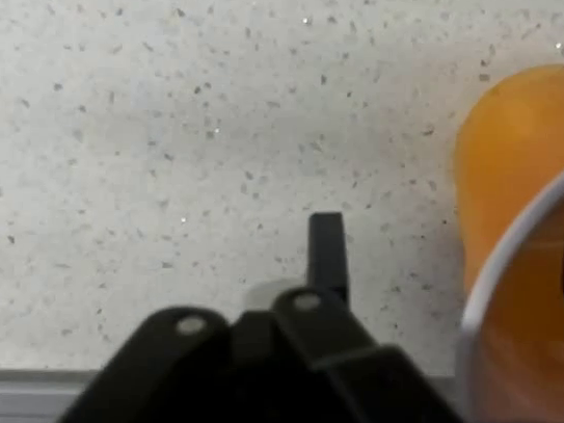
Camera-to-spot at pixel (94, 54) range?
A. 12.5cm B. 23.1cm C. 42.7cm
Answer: B
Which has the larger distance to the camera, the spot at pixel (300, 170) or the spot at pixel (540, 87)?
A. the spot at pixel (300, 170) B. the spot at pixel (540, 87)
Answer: A
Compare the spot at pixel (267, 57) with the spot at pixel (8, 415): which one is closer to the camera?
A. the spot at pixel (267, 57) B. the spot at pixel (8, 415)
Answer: A
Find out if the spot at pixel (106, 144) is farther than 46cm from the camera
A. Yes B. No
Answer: B
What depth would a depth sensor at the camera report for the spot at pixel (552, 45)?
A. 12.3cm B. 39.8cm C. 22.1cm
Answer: C
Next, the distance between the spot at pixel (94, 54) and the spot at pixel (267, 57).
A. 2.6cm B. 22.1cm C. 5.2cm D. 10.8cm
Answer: C
